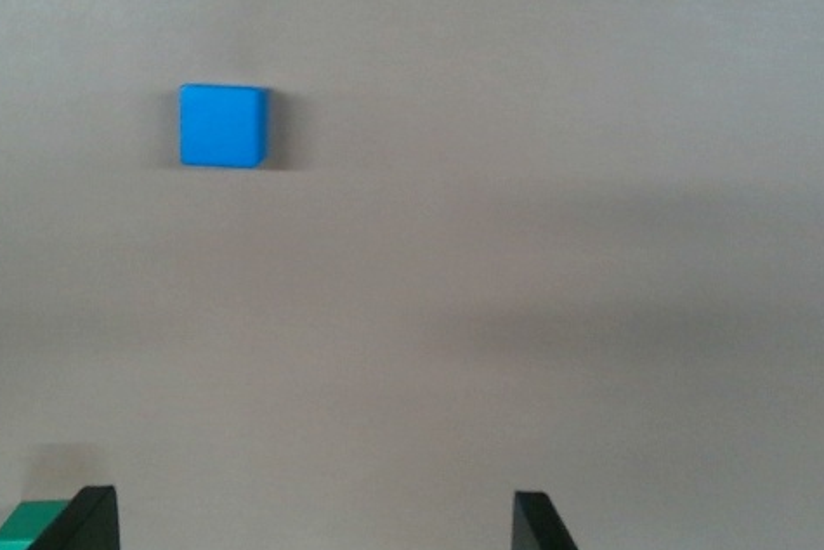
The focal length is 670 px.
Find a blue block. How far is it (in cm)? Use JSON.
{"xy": [221, 117], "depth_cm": 41.3}
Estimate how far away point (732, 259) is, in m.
0.485
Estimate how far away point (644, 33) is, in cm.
44.0
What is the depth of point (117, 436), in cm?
52.5
